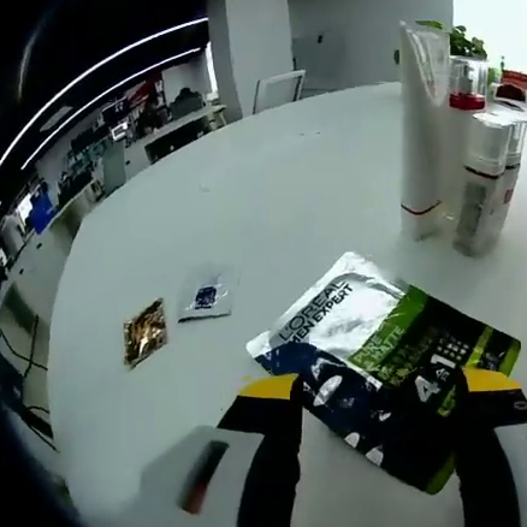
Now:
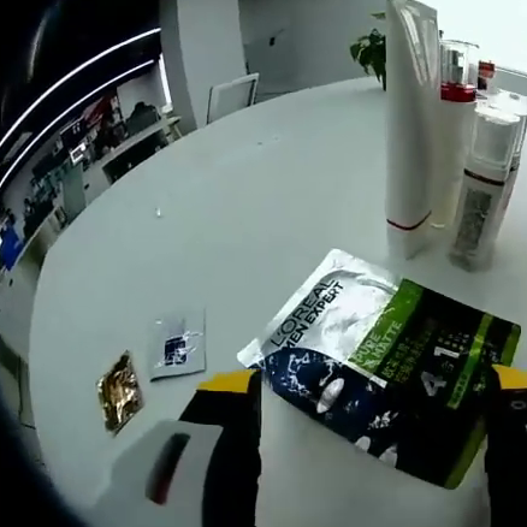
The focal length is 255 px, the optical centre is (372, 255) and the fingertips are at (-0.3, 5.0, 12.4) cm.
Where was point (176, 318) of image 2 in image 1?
[210, 272]
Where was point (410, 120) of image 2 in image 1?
[418, 123]
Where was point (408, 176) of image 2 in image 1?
[417, 168]
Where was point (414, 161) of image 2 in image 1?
[422, 156]
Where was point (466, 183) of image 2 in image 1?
[465, 177]
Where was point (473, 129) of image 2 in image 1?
[473, 131]
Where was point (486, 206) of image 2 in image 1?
[482, 197]
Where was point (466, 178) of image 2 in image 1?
[466, 173]
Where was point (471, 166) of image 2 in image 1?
[470, 163]
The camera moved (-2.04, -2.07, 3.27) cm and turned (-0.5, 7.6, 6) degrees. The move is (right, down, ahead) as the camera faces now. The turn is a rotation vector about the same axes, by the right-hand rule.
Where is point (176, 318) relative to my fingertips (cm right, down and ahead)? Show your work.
Match in image 1: (210, 272)
Lens distortion: too large to triangulate
Depth ≈ 16.9 cm
Right of the camera ≈ -17.2 cm
Down from the camera ≈ 5.5 cm
From the fingertips = (right, down, depth) - fingertips = (-17.2, 5.5, 16.9) - (-0.3, 5.0, 12.4) = (-16.9, 0.5, 4.5) cm
Is that point where the fingertips would close? no
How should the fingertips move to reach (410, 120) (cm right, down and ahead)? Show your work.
Match in image 1: (418, 123)
Lens distortion: significant, but it mostly cancels in the depth
Without the rotation = (418, 123) rotated by (0.5, -7.6, -6) degrees = (370, 119)
Shift in x = 370 - 410 = -40 px
Pixels from centre = 370 - 372 = -2 px
Depth = (focal length × move right - pixels from centre × move ahead) / shift = (255 × (-2.04) - (-2) × 3.27) / (-40) = (-520.2 - (-6.54)) / (-40) = -513.66 / (-40) = 12.8 cm
Right of the camera ≈ 2.1 cm
Down from the camera ≈ -7.5 cm
From the fingertips = (right, down, depth) - fingertips = (2.1, -7.5, 12.8) - (-0.3, 5.0, 12.4) = (2.4, -12.5, 0.4) cm
Is that point where the fingertips would close? no
